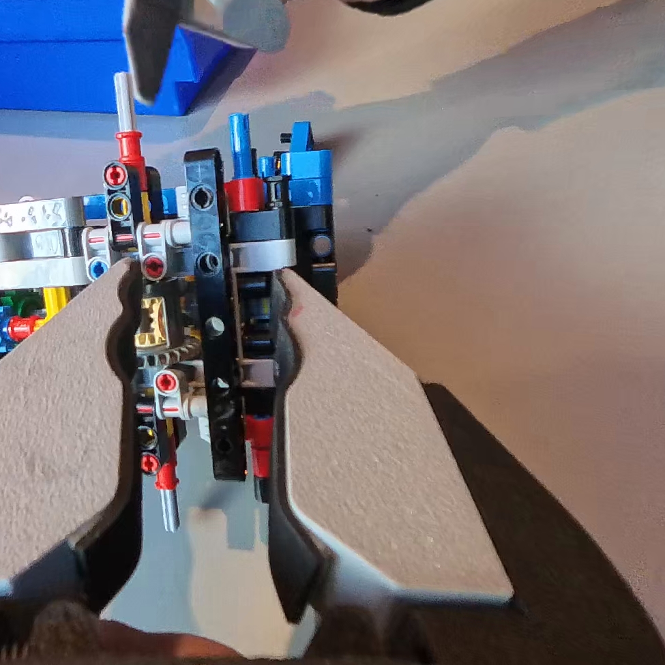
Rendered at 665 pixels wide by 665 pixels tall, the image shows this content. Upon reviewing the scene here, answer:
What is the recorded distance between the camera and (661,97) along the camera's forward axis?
0.310m

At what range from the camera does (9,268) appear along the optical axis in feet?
0.453

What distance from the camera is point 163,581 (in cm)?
16.3

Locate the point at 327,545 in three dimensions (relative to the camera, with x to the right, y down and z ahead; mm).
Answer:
(-2, 26, 70)

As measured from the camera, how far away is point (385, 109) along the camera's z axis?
31.9cm

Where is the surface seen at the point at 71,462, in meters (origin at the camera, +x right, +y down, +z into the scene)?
(-0.038, 0.019, 0.072)

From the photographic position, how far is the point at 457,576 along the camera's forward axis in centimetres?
7.0

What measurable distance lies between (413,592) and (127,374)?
6.8cm

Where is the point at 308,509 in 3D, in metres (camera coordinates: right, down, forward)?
(-0.004, 0.023, 0.074)

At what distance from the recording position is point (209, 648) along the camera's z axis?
153mm

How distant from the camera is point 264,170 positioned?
16.4cm

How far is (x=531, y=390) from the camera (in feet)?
0.679

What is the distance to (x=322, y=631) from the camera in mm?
61
